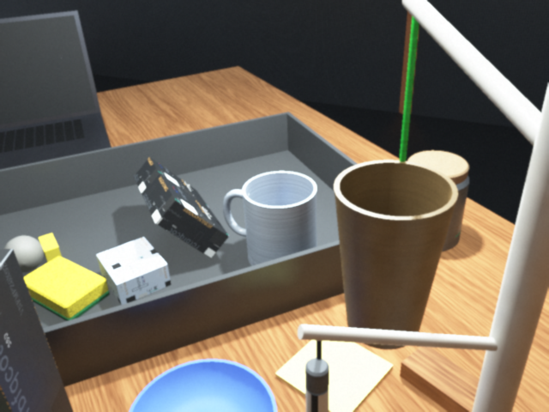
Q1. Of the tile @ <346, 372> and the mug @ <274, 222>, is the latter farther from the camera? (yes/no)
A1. Yes

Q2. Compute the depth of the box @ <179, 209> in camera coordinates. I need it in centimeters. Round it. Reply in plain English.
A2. About 63 centimetres from the camera.

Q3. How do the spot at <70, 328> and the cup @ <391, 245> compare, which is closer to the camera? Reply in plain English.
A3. The cup @ <391, 245> is closest.

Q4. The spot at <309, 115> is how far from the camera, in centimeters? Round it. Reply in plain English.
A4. 113 centimetres, roughly.

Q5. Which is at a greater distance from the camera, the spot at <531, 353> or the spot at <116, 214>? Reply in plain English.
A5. My answer is the spot at <116, 214>.

